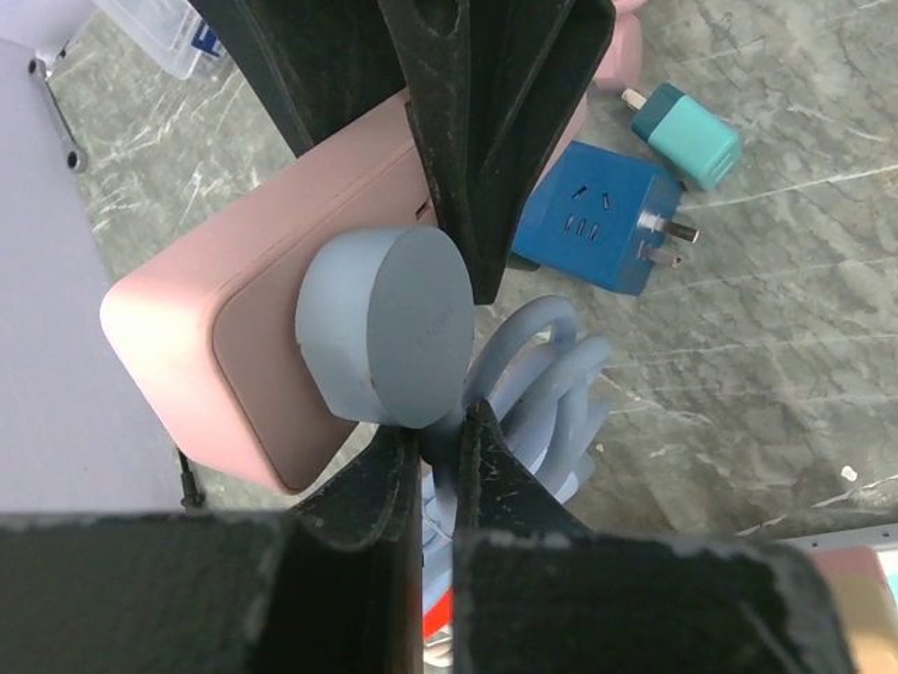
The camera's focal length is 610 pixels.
Poking the pink power strip at [198, 315] so it drifts away from the teal plug at [681, 129]: left or right side, as the camera sees it?
[A] left [B] right
[B] right
Were the pink power strip at [198, 315] exchanged with an item placed at the very middle of the picture, in which direction, right or left, would the pink power strip at [198, 315] be carried?
[A] right [B] left
[A] right
Suppose a laser rangefinder on the camera measures both. Which reflection returns later, the teal plug at [681, 129] or the pink power strip at [198, 315]?
[A] the pink power strip [B] the teal plug
[B] the teal plug
To grab the teal plug at [681, 129], should the gripper move toward the right or left side of the image?
[A] left [B] right
[B] right
